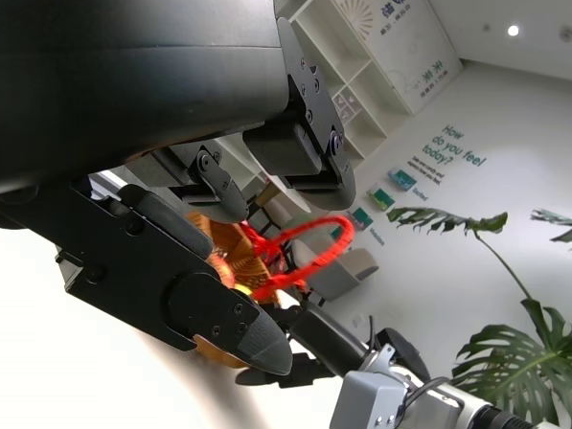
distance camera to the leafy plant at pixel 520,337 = 1.45 meters
